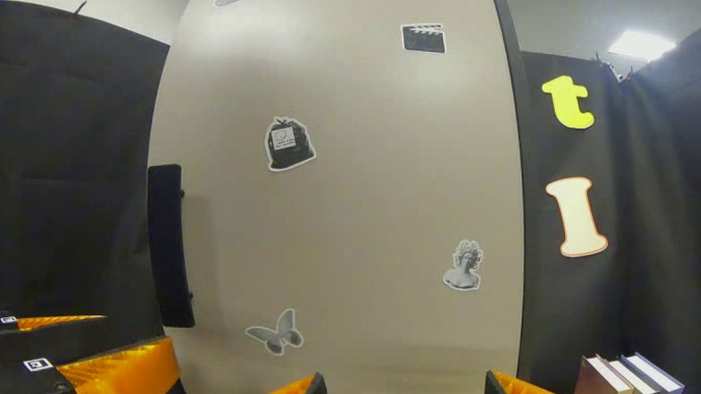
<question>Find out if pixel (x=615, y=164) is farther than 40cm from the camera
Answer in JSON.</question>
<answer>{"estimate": true}</answer>
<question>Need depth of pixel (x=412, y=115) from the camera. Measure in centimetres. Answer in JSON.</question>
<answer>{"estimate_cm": 28.8}</answer>
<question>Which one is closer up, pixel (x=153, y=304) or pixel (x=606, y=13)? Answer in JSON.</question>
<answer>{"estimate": "pixel (x=153, y=304)"}</answer>
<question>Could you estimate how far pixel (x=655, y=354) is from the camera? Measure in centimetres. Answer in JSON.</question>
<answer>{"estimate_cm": 51.4}</answer>
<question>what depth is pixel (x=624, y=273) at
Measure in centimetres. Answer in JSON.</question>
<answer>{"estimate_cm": 70.7}</answer>
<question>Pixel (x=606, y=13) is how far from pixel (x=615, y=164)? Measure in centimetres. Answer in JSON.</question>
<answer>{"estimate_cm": 109.3}</answer>
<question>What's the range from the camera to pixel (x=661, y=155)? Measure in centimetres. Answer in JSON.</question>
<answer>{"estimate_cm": 67.5}</answer>
